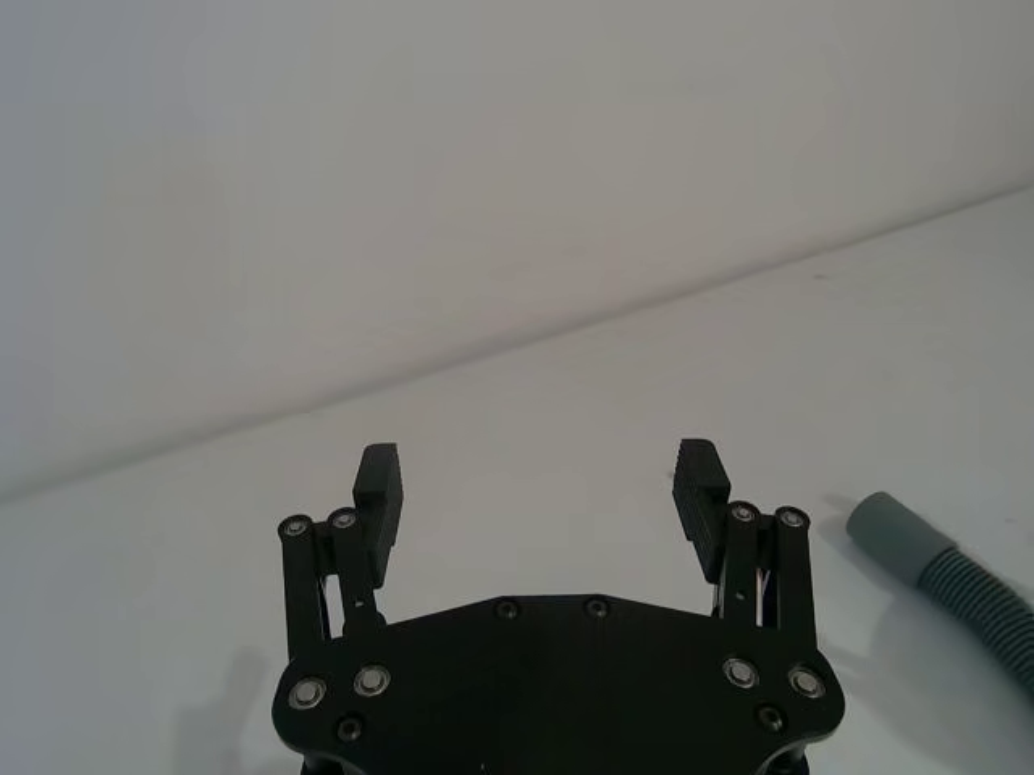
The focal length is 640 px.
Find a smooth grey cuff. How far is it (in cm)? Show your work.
Pixel: (886, 525)
Opposite edges: (856, 509), (929, 562)
Span in the image = sqrt((929 - 856)^2 + (562 - 509)^2) = 90 px
Physical span: about 3.7 cm
Depth = focal length * physical span / span in the image = 640 * 3.7 / 90 = 26.3 cm
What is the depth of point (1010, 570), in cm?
27.8
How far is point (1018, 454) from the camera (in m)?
0.337
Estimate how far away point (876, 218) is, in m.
0.567
